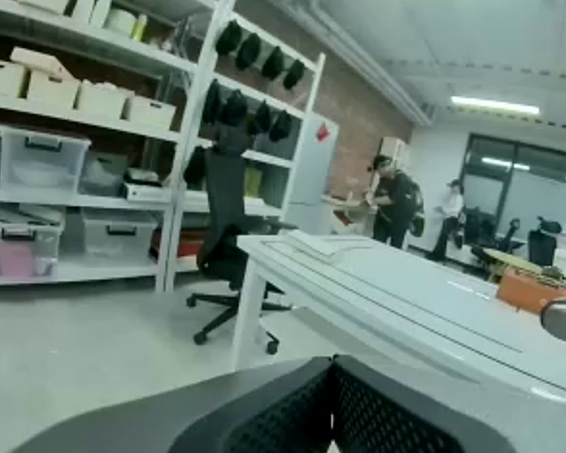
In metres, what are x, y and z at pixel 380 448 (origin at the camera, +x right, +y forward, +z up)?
(0.029, 0.080, -0.074)

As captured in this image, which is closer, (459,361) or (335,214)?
(459,361)

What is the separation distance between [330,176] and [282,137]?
177.4cm

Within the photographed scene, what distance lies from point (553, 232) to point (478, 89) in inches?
95.80

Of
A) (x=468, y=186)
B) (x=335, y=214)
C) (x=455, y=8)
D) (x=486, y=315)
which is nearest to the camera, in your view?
(x=486, y=315)

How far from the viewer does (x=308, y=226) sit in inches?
115.70

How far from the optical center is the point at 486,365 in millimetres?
337

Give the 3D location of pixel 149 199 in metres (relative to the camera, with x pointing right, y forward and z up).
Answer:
(-0.769, 1.630, 0.147)

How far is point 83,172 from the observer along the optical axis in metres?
1.429

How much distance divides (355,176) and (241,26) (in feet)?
9.659

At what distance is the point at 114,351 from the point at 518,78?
448.0 cm

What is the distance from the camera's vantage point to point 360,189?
14.585 feet

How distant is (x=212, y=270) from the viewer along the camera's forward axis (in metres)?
1.505

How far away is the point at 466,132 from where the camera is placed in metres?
4.448

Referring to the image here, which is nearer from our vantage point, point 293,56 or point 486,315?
point 486,315

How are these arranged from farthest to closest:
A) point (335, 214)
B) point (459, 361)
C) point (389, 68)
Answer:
1. point (389, 68)
2. point (335, 214)
3. point (459, 361)

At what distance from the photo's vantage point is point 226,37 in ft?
5.230

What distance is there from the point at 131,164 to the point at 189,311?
3.897 ft

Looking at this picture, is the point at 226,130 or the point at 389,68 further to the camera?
the point at 389,68

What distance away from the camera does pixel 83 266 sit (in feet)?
5.104

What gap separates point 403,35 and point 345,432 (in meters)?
3.886

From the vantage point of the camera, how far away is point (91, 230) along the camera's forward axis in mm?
1527

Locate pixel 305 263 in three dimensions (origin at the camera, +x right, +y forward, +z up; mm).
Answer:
(48, 644, -82)
